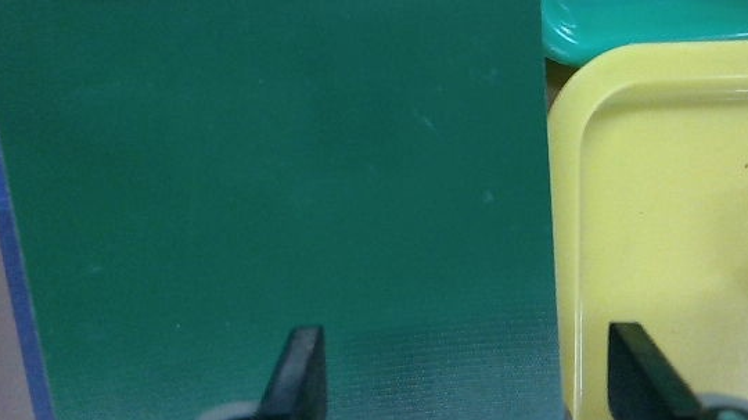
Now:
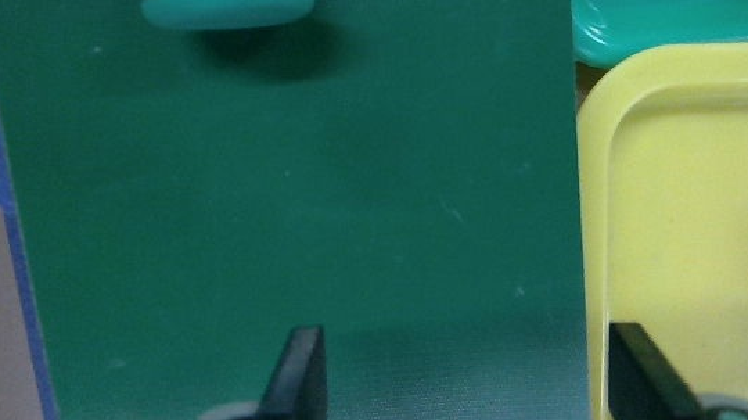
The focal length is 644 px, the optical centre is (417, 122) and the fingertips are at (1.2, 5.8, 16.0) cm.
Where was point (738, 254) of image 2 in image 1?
[705, 244]
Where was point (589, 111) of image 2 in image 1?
[559, 108]
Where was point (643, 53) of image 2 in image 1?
[612, 51]
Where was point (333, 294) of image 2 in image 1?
[322, 285]
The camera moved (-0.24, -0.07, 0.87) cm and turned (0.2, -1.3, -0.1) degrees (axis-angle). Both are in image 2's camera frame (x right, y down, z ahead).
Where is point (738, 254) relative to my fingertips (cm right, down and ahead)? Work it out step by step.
In image 1: (705, 244)
Lens distortion: small, but the parallax is too slight for a reliable depth
Depth by eye ~ 25.7 cm
Right of the camera = (x - centre x) * depth / focal length = (738 - 417) * 25.7 / 644 = 12.8 cm
Down from the camera = (y - centre y) * depth / focal length = (254 - 122) * 25.7 / 644 = 5.3 cm
From the fingertips = (right, down, depth) - fingertips = (12.8, 5.3, 25.7) - (1.2, 5.8, 16.0) = (11.6, -0.5, 9.7) cm
Between the fingers? no
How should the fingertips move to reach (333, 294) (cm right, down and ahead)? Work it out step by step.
In image 1: (322, 285)
Lens distortion: small
With the camera's turn undone = (322, 285) rotated by (-0.2, 1.3, 0.1) degrees = (337, 287)
Parallax in y = 287 - 294 = -7 px, too small to triangulate
Depth by eye ~ 17.8 cm
Right of the camera = (x - centre x) * depth / focal length = (333 - 417) * 17.8 / 644 = -2.3 cm
Down from the camera = (y - centre y) * depth / focal length = (294 - 122) * 17.8 / 644 = 4.8 cm
From the fingertips = (right, down, depth) - fingertips = (-2.3, 4.8, 17.8) - (1.2, 5.8, 16.0) = (-3.5, -1.0, 1.8) cm
Between the fingers? no
